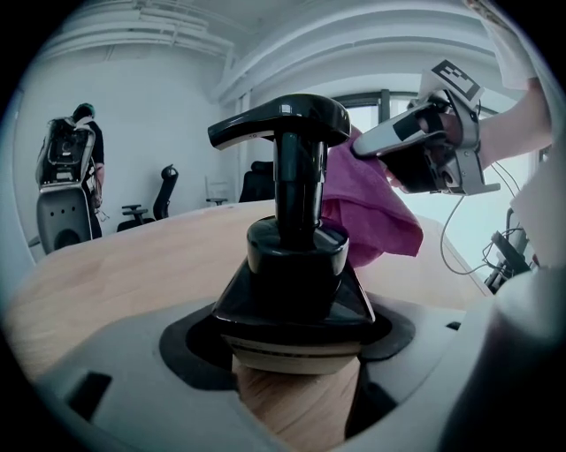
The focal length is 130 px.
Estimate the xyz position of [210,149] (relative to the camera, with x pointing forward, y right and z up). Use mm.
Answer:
(1607, -1103, 1102)

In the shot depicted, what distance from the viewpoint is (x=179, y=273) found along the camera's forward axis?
0.437 ft

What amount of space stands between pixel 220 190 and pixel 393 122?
2.173 meters

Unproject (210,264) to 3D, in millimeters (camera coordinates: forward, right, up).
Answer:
(156, -101, -49)

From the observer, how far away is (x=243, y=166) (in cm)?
165.7

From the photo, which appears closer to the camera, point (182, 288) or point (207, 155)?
point (182, 288)

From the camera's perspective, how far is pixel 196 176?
158.9 centimetres

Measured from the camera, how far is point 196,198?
5.480ft

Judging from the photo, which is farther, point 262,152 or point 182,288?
point 262,152

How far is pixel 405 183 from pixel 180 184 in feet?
6.954

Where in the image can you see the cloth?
[376,216]

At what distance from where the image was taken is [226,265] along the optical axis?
6.22 inches

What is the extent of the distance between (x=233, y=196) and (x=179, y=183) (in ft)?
2.695

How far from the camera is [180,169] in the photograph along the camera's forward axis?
140.7 cm

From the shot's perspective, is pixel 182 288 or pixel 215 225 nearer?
pixel 182 288

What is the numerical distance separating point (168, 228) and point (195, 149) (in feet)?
6.113

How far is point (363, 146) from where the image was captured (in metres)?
0.122

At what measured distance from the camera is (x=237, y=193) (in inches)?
72.08
